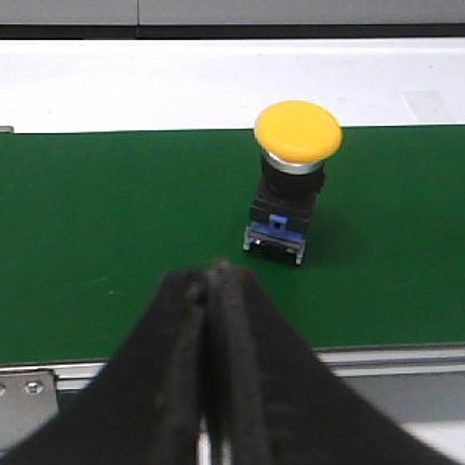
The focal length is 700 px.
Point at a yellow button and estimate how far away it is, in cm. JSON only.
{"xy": [294, 129], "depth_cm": 30.7}
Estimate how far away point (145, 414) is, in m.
0.074
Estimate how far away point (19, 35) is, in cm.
60.1
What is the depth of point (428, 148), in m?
0.408
